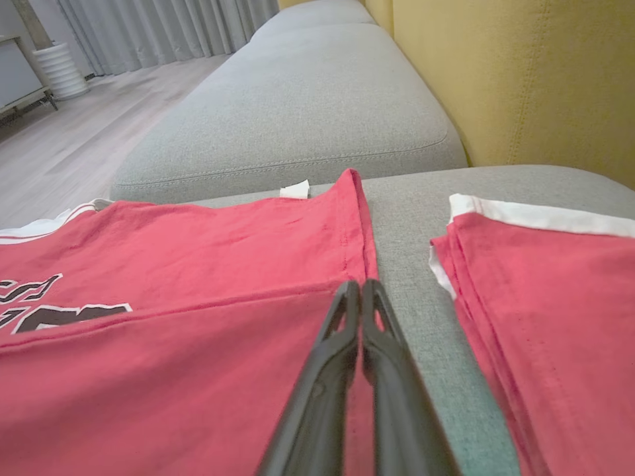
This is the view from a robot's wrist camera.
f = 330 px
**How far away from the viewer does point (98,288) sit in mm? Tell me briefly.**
Point (98,288) sits about 228 millimetres away.

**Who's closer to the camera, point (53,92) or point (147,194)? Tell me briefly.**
That's point (147,194).

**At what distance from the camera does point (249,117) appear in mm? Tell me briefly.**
Roughly 541 millimetres from the viewpoint.

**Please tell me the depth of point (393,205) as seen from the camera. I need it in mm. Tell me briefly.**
272 millimetres or so.

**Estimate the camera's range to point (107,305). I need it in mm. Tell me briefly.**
211 millimetres, roughly.

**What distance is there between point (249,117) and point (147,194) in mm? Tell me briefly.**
About 190 millimetres apart.

